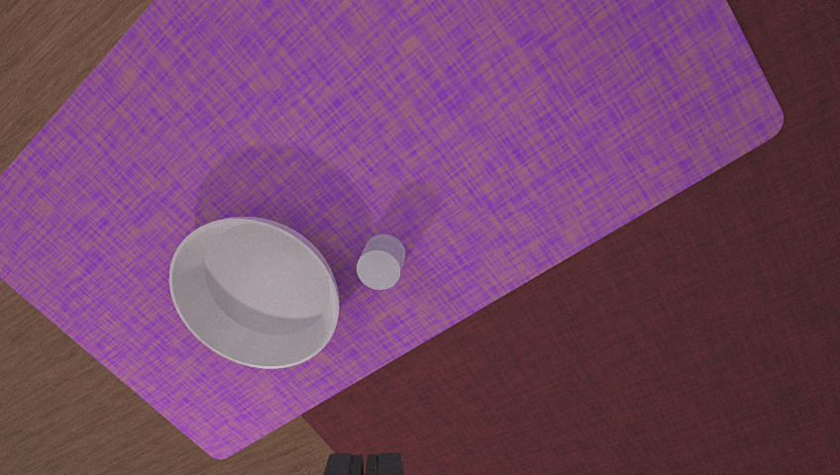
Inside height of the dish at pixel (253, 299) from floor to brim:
2.8 cm
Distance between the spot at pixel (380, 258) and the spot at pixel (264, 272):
11.5 cm
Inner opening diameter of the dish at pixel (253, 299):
13.6 cm
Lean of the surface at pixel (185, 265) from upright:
23°
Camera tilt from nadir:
25°
